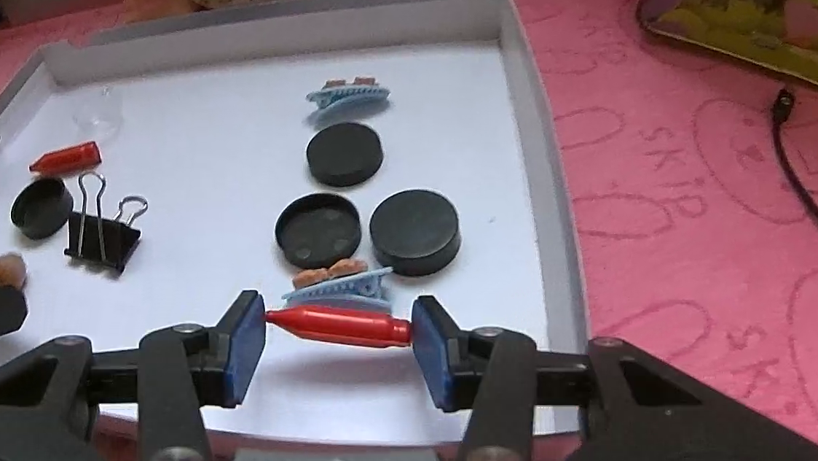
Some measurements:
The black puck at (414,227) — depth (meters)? Close to 0.196 m.
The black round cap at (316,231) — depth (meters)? Close to 0.211 m.
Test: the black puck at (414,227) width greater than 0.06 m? no
